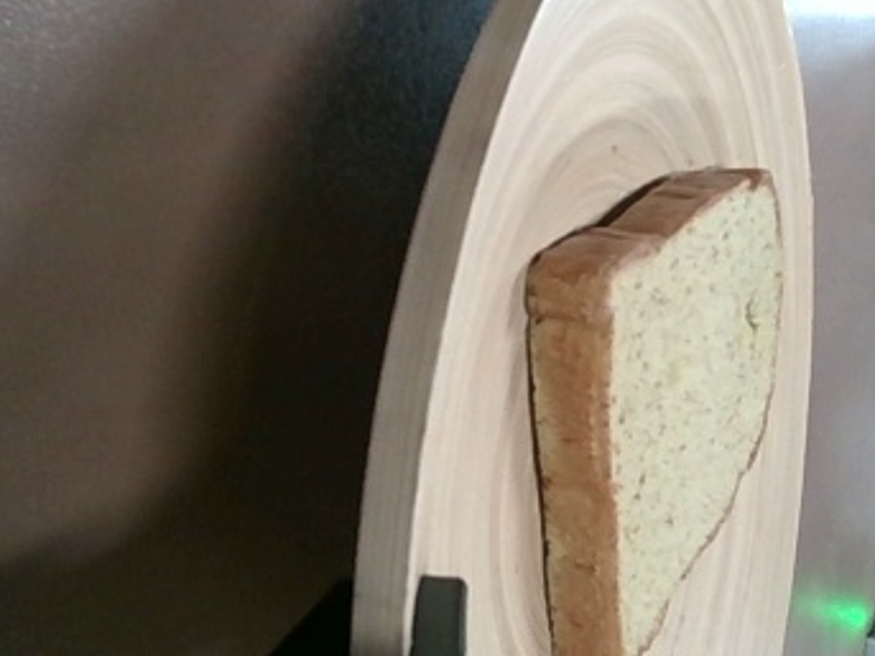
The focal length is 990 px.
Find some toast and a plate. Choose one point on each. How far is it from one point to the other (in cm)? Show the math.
Toast: pixel (656, 417), depth ≈ 24.5 cm
Plate: pixel (618, 62), depth ≈ 22.8 cm
Difference across the image ≈ 8.5 cm
Depth difference = 24.5 − 22.8 = 1.7 cm
Straight-line distance = √(difference across the image² + depth difference²) = √(8.5² + 1.7²) = 8.7 cm
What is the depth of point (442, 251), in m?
0.141
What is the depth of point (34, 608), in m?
0.144
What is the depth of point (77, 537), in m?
0.149
